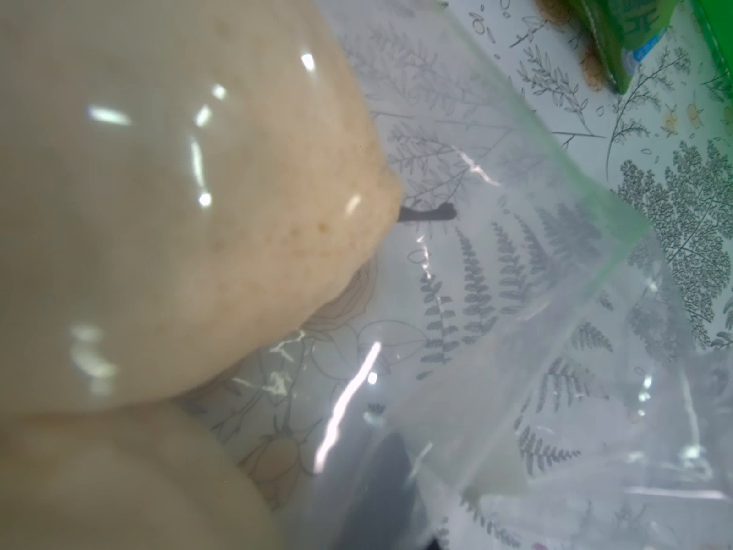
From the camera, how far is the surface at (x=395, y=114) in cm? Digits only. 11.3
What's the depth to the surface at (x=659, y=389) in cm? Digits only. 14.7
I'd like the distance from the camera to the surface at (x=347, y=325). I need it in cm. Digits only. 9.9
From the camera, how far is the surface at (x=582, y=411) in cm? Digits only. 12.9
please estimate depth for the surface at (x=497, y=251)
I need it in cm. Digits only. 12.3
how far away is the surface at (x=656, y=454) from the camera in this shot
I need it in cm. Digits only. 14.2
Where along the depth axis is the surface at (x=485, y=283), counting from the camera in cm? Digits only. 11.9
